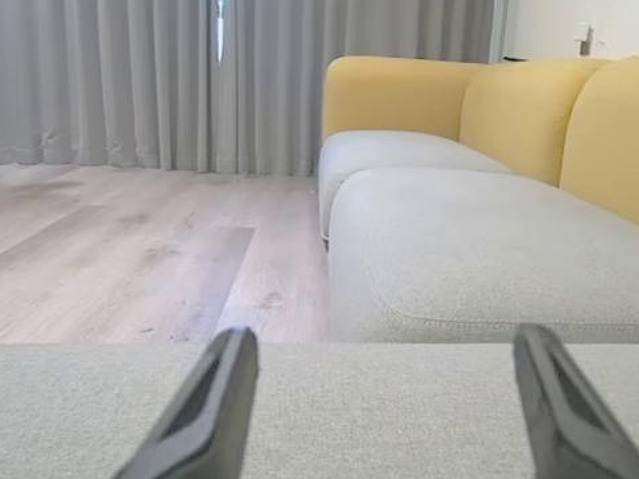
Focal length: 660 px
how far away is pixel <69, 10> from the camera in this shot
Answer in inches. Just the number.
142.8
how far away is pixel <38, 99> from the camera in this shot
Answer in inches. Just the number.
146.8
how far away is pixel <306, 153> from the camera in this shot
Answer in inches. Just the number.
148.3
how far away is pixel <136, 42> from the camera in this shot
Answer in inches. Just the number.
144.2
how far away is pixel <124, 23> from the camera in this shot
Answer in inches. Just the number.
143.4
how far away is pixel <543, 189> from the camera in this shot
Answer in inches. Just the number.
55.9
